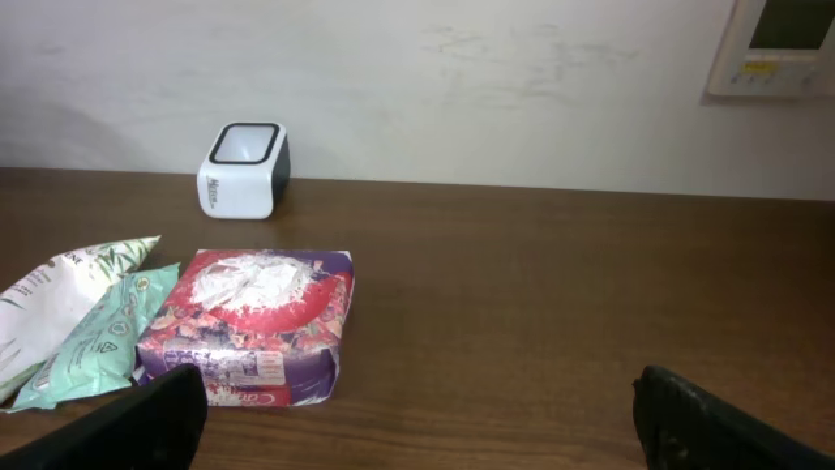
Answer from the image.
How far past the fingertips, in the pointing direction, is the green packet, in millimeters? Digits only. 137
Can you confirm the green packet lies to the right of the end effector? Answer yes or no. no
